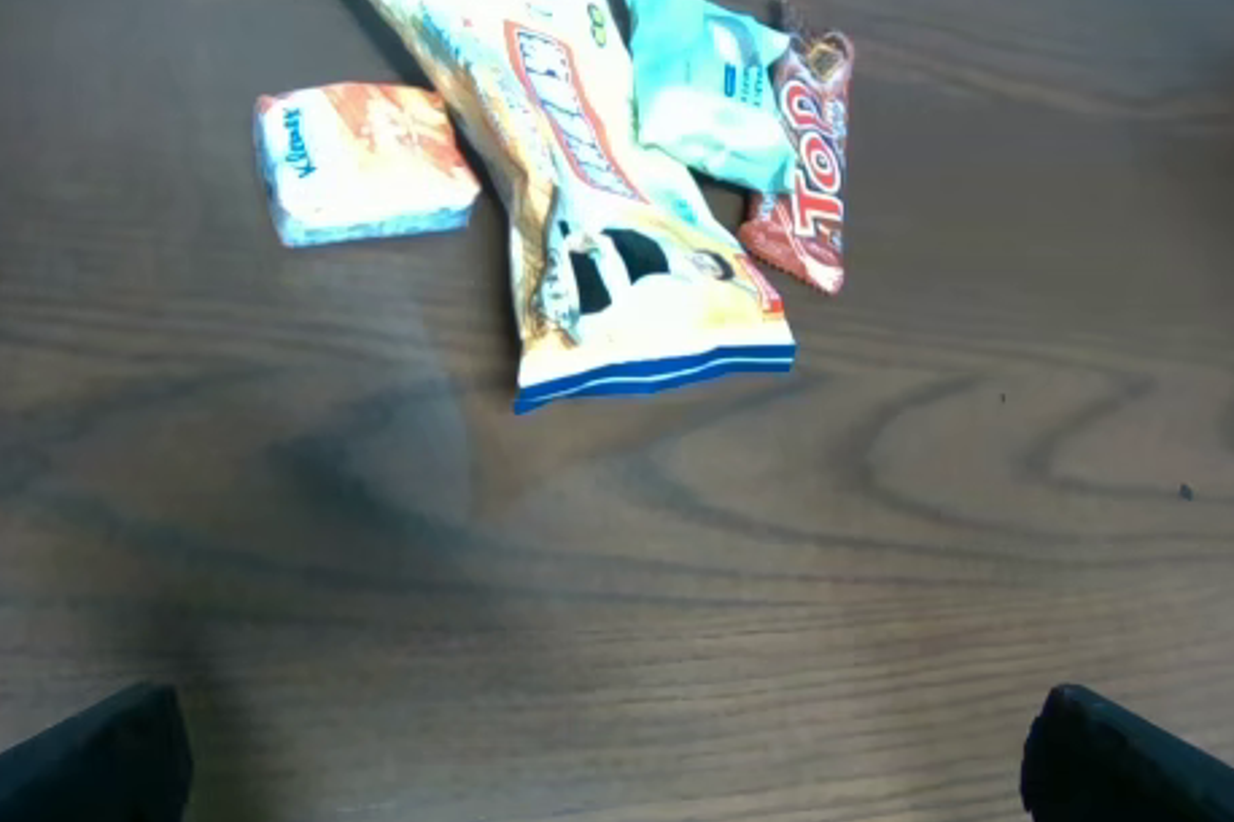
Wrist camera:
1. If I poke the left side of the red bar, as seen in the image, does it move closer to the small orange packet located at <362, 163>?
No.
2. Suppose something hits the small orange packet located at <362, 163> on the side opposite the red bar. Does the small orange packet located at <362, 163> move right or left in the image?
Right.
